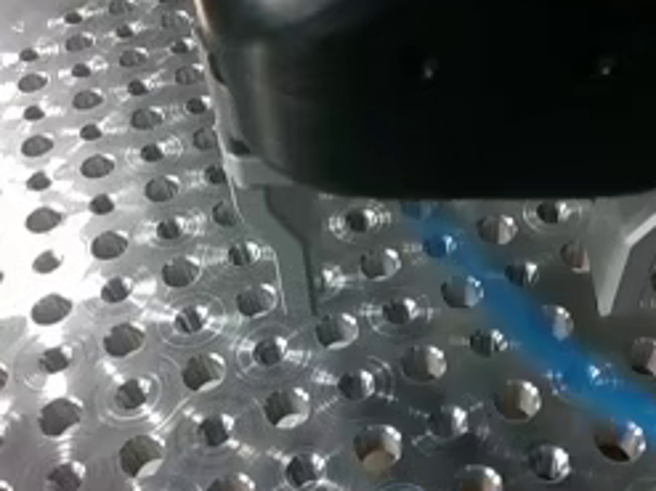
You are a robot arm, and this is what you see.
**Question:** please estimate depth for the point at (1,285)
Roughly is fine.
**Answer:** 8 inches

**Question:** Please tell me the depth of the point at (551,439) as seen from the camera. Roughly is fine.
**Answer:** 6 inches

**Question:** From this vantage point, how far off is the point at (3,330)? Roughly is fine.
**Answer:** 7 inches

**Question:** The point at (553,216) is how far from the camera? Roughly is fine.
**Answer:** 7 inches

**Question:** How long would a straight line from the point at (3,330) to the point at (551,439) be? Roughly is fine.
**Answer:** 5 inches

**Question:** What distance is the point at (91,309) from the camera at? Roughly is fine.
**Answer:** 7 inches

